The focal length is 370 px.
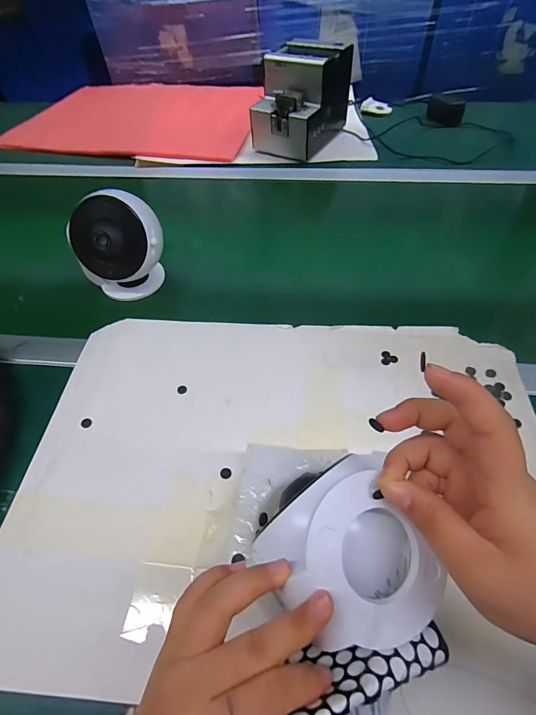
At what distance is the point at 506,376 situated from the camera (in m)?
0.397

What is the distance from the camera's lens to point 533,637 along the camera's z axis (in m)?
0.158

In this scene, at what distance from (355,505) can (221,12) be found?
114.3 cm

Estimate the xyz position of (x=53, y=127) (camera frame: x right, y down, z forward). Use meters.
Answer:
(-0.499, -0.534, 0.854)

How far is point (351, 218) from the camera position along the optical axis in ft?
3.862

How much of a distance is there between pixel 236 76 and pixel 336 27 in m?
0.278

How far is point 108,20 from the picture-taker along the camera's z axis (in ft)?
2.970

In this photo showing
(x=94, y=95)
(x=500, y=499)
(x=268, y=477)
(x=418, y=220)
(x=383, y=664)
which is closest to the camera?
(x=500, y=499)

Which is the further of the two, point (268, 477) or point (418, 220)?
point (418, 220)

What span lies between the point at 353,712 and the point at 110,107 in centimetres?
113.6

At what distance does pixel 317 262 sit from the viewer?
4.080ft

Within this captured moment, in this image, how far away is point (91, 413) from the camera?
38.9 cm

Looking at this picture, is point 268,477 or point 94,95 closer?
point 268,477

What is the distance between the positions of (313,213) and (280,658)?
1187mm

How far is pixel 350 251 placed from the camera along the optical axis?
3.992 feet

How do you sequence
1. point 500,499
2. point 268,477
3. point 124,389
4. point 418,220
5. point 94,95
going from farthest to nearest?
point 418,220 > point 94,95 > point 124,389 > point 268,477 > point 500,499

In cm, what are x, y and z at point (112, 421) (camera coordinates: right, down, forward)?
(-16.2, 6.6, 38.2)

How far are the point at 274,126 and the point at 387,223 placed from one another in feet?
1.948

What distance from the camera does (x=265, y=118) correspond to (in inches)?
28.02

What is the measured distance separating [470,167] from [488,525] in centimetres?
75.5

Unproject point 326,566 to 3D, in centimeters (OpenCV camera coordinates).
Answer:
(3.0, 10.8, 18.9)

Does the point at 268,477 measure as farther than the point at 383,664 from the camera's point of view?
Yes

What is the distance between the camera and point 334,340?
0.429 m
